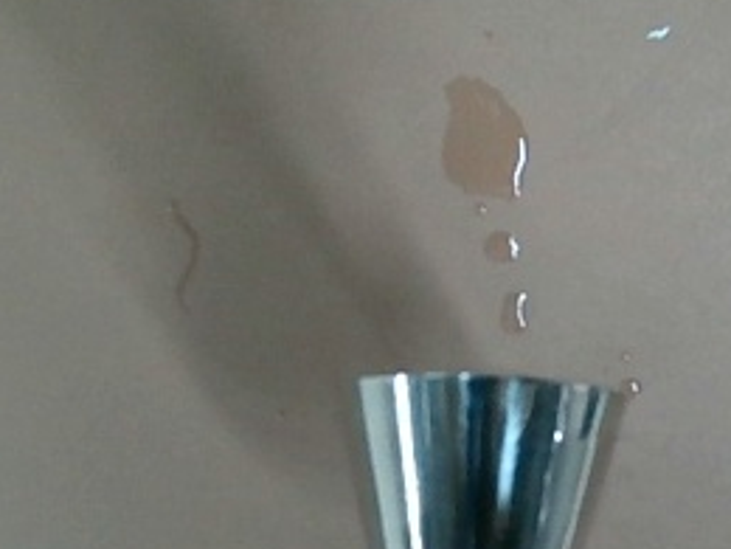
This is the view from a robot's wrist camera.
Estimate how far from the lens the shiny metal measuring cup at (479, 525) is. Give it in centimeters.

12.7 centimeters

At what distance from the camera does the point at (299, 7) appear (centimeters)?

30.3 centimeters

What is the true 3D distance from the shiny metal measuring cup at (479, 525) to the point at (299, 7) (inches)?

8.1 inches

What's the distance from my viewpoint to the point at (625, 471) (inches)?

13.4 inches

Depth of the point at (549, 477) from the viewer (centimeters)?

12.9 centimeters

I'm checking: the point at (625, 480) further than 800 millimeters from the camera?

No

